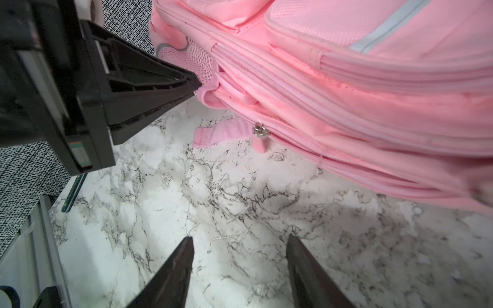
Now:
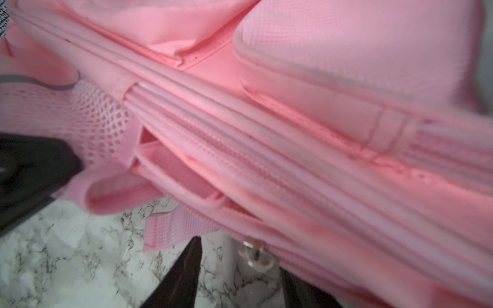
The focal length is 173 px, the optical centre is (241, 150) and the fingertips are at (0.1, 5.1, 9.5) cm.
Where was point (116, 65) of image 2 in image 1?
[207, 34]
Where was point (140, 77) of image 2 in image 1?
[218, 40]
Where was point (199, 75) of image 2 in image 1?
[245, 39]
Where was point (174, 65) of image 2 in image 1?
[234, 32]
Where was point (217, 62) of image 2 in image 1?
[257, 30]
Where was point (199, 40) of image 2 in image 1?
[248, 17]
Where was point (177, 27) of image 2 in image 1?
[237, 11]
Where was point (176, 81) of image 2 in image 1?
[233, 42]
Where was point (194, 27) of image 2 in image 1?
[245, 9]
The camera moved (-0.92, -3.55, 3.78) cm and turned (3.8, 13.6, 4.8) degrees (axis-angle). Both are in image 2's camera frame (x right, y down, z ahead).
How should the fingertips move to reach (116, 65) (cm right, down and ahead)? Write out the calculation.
Match in image 1: (207, 34)
Lens distortion: small, but non-square pixels can throw off triangulation
Estimated depth ≈ 8.1 cm
Right of the camera ≈ -5.9 cm
Down from the camera ≈ -3.7 cm
Offset = (right, down, depth) - fingertips = (-5.9, -3.7, 8.1) - (0.1, 5.1, 9.5) = (-6.0, -8.8, -1.4) cm
Between the fingers? no
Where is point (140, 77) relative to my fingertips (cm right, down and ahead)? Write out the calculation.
Match in image 1: (218, 40)
Lens distortion: small, but non-square pixels can throw off triangulation
Estimated depth ≈ 7.7 cm
Right of the camera ≈ -4.5 cm
Down from the camera ≈ -3.0 cm
Offset = (right, down, depth) - fingertips = (-4.5, -3.0, 7.7) - (0.1, 5.1, 9.5) = (-4.6, -8.1, -1.8) cm
Between the fingers? no
